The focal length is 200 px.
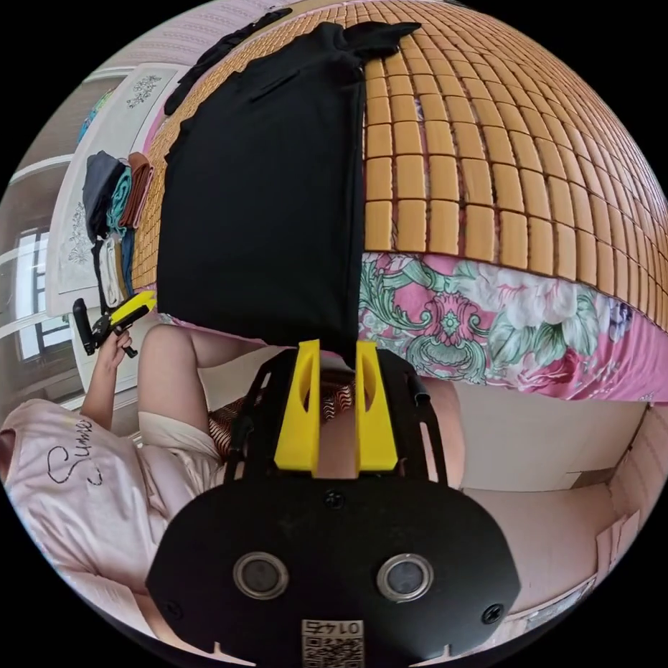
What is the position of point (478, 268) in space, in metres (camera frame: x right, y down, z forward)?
(0.101, -0.047, 0.115)

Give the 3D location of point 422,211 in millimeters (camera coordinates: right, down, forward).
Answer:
(63, -89, 121)

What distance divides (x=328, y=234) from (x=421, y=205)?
8.1 cm

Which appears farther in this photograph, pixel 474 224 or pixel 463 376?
pixel 463 376

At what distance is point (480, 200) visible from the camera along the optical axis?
0.100m

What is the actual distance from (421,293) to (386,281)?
0.094ft

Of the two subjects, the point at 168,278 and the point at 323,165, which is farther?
the point at 168,278

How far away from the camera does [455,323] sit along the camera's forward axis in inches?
5.22

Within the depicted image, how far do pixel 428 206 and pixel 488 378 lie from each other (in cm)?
14.7

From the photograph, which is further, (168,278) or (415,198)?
(168,278)

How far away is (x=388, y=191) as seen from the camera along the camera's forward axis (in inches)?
5.05

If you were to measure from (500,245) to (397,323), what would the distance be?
0.324 feet

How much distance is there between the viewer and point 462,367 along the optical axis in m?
0.145

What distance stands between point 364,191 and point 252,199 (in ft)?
0.433

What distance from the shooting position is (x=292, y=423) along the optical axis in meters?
0.068

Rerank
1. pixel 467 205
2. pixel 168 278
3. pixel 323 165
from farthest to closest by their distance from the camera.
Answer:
pixel 168 278 → pixel 323 165 → pixel 467 205

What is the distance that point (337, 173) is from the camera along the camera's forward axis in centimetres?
14.3

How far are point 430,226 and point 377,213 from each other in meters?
0.041

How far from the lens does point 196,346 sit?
46.9cm

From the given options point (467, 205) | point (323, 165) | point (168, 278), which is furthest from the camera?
point (168, 278)

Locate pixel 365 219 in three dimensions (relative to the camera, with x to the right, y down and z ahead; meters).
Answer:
(0.025, -0.091, 0.143)

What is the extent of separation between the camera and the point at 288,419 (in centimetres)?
7.0

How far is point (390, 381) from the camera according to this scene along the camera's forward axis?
0.282 feet
